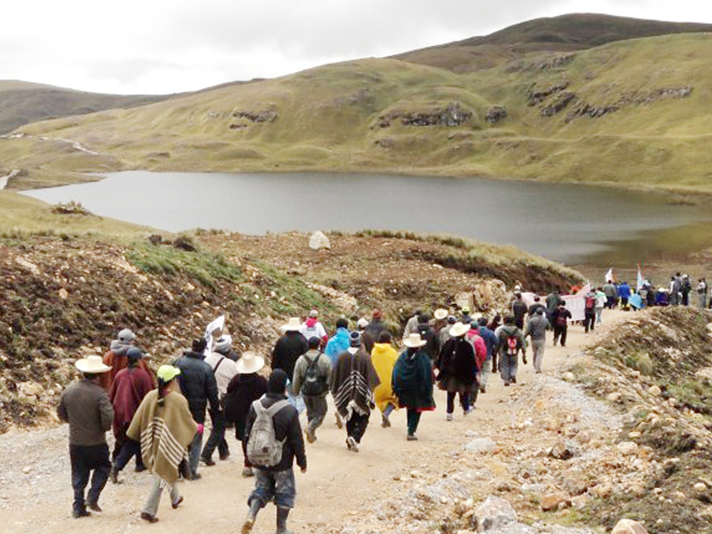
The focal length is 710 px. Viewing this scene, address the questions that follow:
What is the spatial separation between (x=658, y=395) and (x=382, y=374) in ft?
33.6

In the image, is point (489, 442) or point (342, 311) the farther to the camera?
point (342, 311)

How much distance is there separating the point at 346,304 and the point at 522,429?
1144 cm

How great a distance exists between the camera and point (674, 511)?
9.52 metres

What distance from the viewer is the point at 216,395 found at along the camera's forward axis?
35.3 feet

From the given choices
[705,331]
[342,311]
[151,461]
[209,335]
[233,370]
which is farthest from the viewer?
[705,331]

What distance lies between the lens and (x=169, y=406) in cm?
948

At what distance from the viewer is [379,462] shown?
40.9 feet

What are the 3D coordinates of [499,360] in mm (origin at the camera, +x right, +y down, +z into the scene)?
(3989, 2586, 19669)

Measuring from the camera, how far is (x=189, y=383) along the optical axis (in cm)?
1077

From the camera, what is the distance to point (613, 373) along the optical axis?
20.2 metres

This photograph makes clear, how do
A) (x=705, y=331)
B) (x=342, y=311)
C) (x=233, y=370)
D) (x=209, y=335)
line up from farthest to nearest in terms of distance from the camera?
(x=705, y=331) → (x=342, y=311) → (x=209, y=335) → (x=233, y=370)

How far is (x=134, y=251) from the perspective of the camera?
2200 centimetres

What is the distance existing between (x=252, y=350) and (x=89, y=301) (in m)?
4.45

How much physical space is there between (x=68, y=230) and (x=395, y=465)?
1775 cm

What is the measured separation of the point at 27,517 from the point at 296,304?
562 inches

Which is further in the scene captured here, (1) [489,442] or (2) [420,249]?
(2) [420,249]

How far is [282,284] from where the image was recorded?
82.5 feet

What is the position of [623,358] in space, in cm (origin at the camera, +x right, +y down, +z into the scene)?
(889, 304, 2346)

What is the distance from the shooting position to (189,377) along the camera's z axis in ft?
35.3

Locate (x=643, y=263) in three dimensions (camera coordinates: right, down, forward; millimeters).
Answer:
(26001, -336, 63597)

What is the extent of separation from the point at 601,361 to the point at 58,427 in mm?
15582

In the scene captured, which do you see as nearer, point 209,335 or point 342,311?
point 209,335
